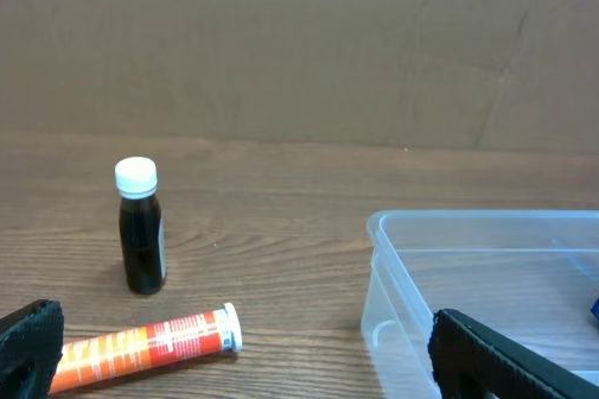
the white cap located at (134, 168) side relative to gripper (left/right): left
the orange tube located at (114, 355) side relative to gripper (left/right): left
the bottle located at (142, 246) side relative to gripper (left/right): left
the container located at (520, 267) side relative to gripper (left/right): right
fingers-to-orange tube located at (114, 355) vertical offset, tool frame: 134 millimetres down
